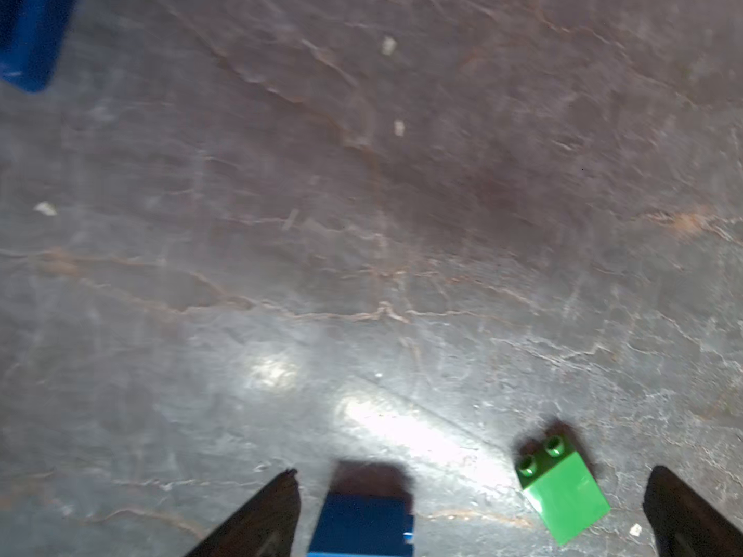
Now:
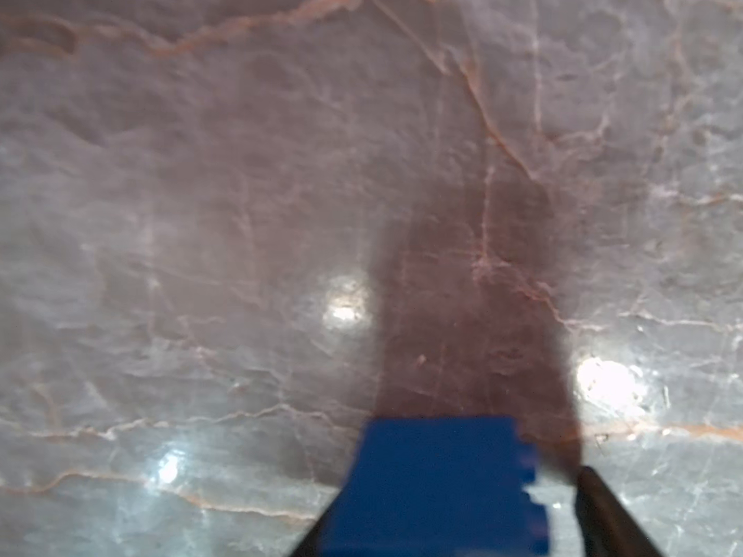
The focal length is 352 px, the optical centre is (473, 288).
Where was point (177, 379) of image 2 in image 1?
[228, 458]
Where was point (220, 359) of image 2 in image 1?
[258, 450]
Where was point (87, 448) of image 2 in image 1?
[147, 494]
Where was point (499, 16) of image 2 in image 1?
[430, 333]
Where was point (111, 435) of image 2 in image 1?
[168, 487]
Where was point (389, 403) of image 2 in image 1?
[344, 486]
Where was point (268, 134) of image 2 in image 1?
[324, 354]
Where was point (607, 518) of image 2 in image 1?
on the gripper
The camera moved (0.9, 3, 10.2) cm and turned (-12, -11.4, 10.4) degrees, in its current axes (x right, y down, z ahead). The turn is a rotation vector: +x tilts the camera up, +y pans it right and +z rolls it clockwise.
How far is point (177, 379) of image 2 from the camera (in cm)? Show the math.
In image 1: (228, 458)
Lens distortion: small, but non-square pixels can throw off triangulation
Depth ~ 8.8 cm
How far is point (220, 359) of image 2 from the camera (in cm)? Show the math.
In image 1: (258, 450)
Lens distortion: small, but non-square pixels can throw off triangulation
Depth ~ 8.6 cm
